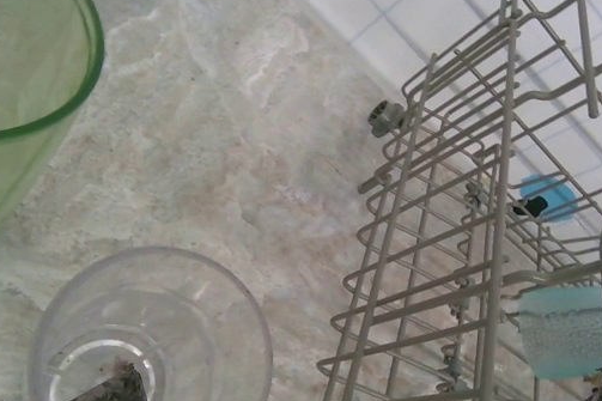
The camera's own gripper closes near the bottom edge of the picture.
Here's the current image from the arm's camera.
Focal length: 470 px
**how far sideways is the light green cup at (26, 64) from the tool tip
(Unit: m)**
0.114 m to the left

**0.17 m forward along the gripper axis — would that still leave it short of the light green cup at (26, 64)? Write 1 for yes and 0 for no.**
0

